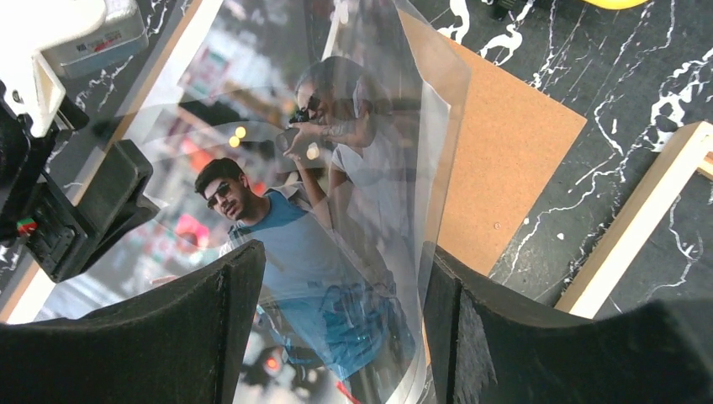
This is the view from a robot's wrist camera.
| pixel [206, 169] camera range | 28.2cm. |
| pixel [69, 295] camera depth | 28.9cm. |
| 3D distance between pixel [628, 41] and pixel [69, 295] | 47.1cm. |
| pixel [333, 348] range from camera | 27.0cm. |
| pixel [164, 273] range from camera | 28.3cm. |
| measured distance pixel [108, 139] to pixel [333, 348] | 24.3cm. |
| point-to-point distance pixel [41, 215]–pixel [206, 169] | 10.6cm. |
